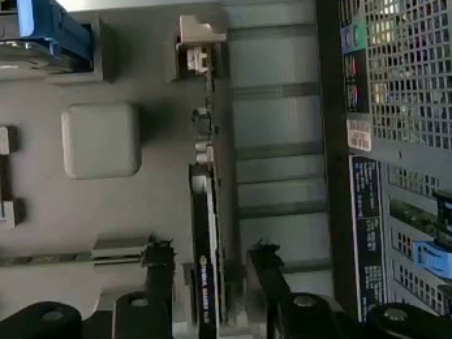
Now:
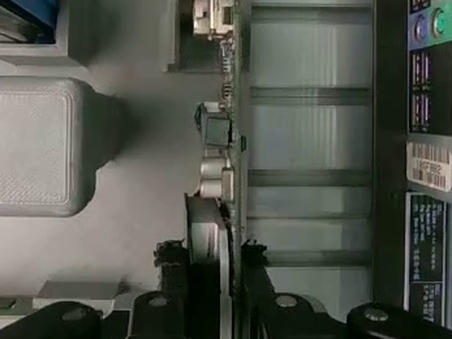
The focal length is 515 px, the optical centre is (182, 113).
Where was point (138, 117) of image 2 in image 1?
[153, 116]
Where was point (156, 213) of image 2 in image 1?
[169, 182]
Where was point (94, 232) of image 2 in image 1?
[128, 202]
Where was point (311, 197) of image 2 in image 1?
[283, 164]
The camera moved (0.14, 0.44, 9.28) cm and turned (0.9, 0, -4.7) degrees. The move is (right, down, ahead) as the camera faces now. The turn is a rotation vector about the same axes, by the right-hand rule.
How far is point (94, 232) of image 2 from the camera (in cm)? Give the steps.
Same point in image 1: (128, 202)
Lens distortion: small
Corrected for the turn = (128, 202) rotated by (-0.9, 0, 4.7) degrees = (120, 206)
Parallax in x = 120 - 94 = 26 px
Pixels from centre = 120 - 182 = -62 px
Depth = (focal length * move right - pixels from centre * move ahead) / parallax = (515 * 0.14 - (-62) * 9.28) / 26 = (72.1 - (-575.36)) / 26 = 647.46 / 26 = 24.9 cm
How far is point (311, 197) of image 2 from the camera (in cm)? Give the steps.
Same point in image 1: (283, 164)
Lens distortion: small
Corrected for the turn = (283, 164) rotated by (-0.9, 0, 4.7) degrees = (278, 180)
Parallax in x = 278 - 311 = -33 px
Pixels from centre = 278 - 182 = 96 px
Depth = (focal length * move right - pixels from centre * move ahead) / parallax = (515 * 0.14 - 96 * 9.28) / (-33) = (72.1 - 890.88) / (-33) = -818.78 / (-33) = 24.8 cm
